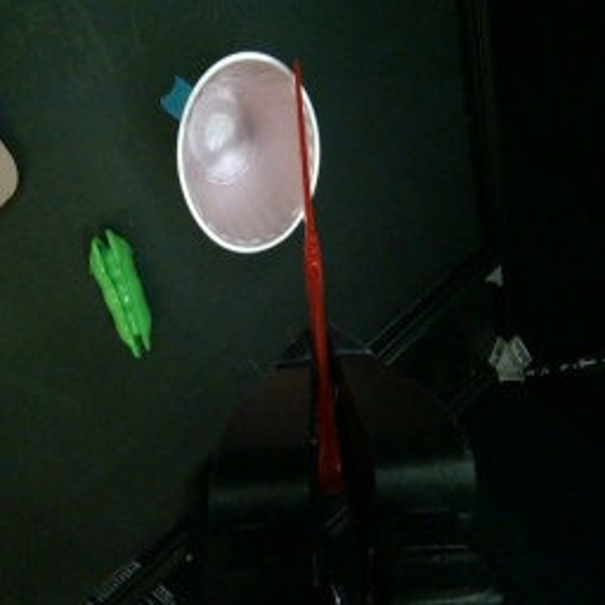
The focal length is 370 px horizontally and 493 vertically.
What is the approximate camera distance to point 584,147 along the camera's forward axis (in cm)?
46.4

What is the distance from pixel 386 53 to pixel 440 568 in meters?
0.432

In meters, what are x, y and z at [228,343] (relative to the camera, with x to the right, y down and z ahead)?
(-0.086, 0.035, 0.432)

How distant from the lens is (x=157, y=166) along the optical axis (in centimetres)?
34.5

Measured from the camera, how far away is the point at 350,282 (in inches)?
19.26

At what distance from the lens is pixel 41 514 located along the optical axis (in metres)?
0.400

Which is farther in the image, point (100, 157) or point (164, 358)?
point (164, 358)

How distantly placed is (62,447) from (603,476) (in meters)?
0.801

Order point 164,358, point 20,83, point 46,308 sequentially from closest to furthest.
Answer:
1. point 20,83
2. point 46,308
3. point 164,358

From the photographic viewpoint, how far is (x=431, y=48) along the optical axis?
0.438 meters

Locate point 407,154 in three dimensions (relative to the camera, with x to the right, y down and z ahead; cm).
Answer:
(13.3, -14.0, 46.6)

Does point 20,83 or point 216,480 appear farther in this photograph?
point 20,83

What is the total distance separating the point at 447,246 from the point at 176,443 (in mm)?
424

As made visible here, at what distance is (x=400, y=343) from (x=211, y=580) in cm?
50.5

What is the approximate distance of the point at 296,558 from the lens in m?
0.070

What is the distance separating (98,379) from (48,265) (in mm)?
100

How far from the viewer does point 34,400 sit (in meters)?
0.361

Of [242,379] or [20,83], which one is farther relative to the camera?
[242,379]

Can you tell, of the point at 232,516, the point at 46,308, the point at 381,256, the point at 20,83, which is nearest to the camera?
the point at 232,516

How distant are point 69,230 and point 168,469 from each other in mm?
243

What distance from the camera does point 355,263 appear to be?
48.3 centimetres

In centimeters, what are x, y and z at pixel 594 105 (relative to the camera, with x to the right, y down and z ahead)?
(34.5, -17.6, 43.4)

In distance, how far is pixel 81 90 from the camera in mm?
307
